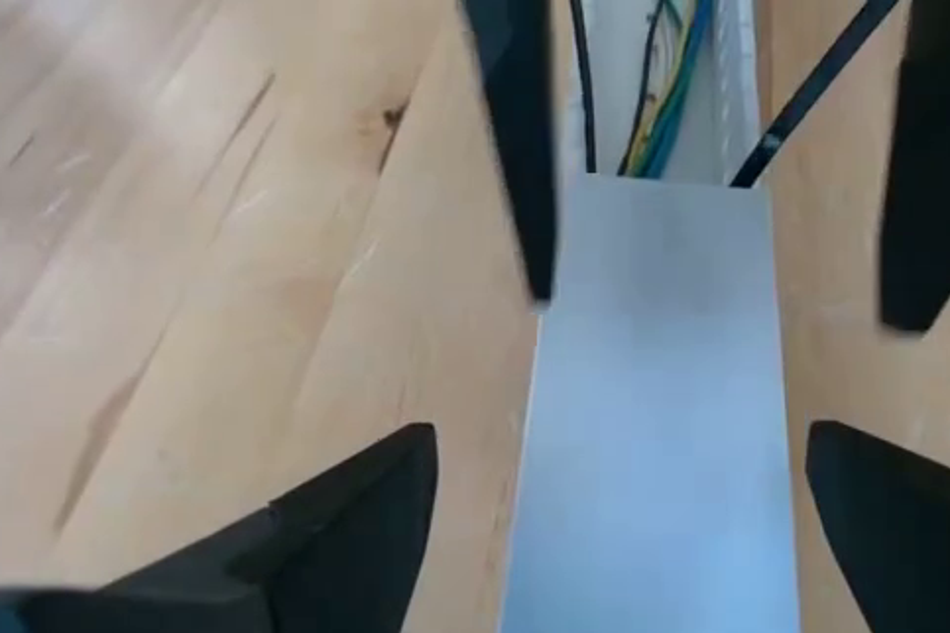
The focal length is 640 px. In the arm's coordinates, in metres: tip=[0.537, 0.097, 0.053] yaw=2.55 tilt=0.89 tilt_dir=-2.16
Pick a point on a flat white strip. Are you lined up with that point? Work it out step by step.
Flat white strip: pixel (652, 396)
Going straight down, the gripper lands at: (629, 471)
Error right in the picture ≈ 0.005 m
Error up in the picture ≈ 0.014 m
Picture right, in the arm's axes = (cos(yaw), sin(yaw)) = (cos(2.55), sin(2.55)) = (-0.830, 0.558)
Picture up, in the arm's axes = (-sin(yaw), cos(yaw)) = (-0.558, -0.830)
Move = error right · picture right + error up · picture up = 0.005 · (-0.830, 0.558) + 0.014 · (-0.558, -0.830) = (-0.012, -0.009) m
Target = tip + move = (0.537, 0.097) + (-0.012, -0.009) = (0.525, 0.088) m
Distance to move = √((-0.012)² + (-0.009)²) = 0.015 m
Lined up (within 0.02 m)? 0.015 < 0.02, so yes
